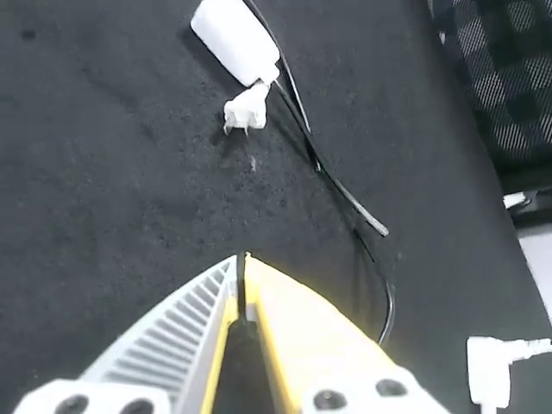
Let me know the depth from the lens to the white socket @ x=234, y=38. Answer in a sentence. I'd say 22 cm.
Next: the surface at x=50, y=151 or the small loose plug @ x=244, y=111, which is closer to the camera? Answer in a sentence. It's the surface at x=50, y=151.
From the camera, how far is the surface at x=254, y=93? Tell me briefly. Roughly 23 cm from the viewpoint.
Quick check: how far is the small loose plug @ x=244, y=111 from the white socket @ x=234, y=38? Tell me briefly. Just about 4 cm.
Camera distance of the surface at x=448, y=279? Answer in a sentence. The surface at x=448, y=279 sits about 33 cm away.
